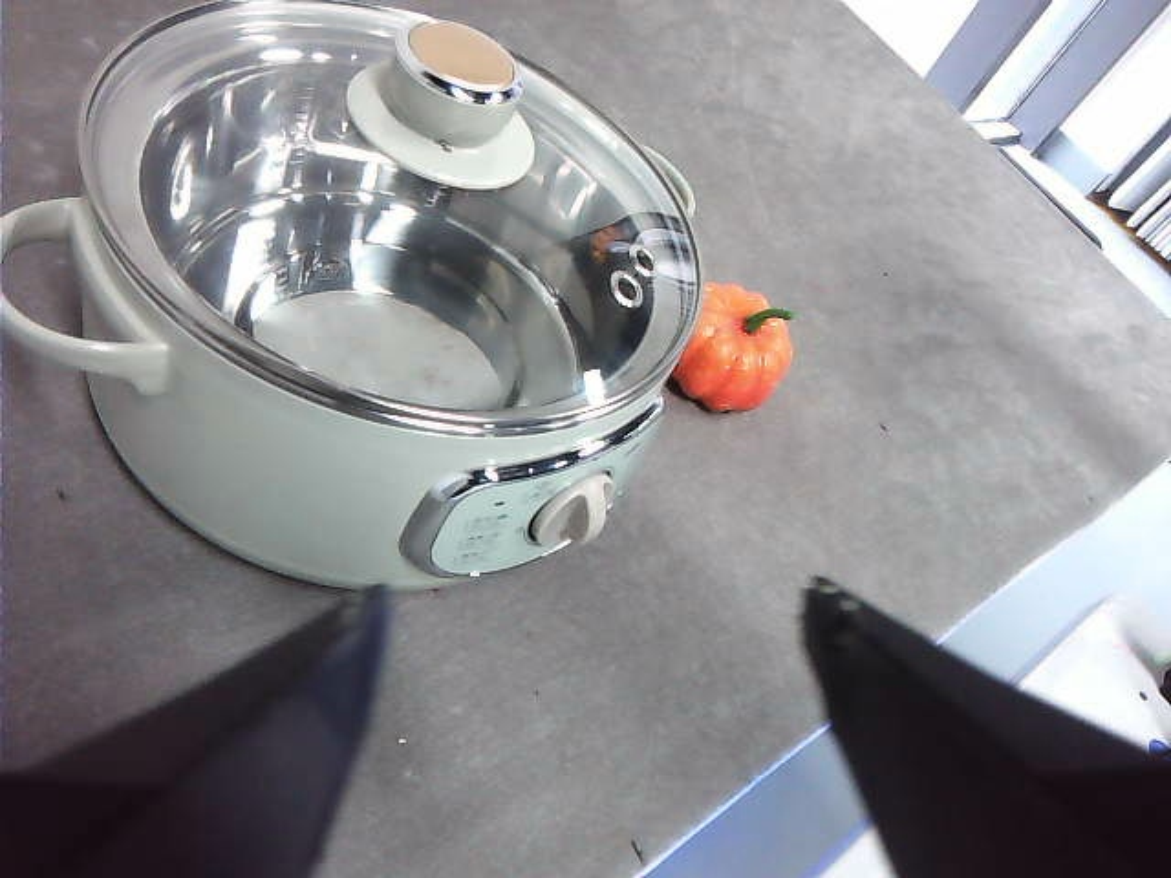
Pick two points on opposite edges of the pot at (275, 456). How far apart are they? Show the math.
Physical size ≈ 23.5 cm
Opposite edges: (81, 118), (632, 469)
Size in the image = √((632 - 81)² + (469 - 118)²) = 653 px
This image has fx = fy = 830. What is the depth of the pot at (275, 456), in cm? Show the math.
Depth = focal length × physical size / size in the image = 830 × 23.5 / 653 = 29.9 cm
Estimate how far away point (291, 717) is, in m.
0.098
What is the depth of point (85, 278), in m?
0.281
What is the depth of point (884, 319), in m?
0.658
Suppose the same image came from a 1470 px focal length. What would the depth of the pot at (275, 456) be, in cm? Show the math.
Depth = focal length × physical size / size in the image = 1470 × 23.5 / 653 = 52.9 cm
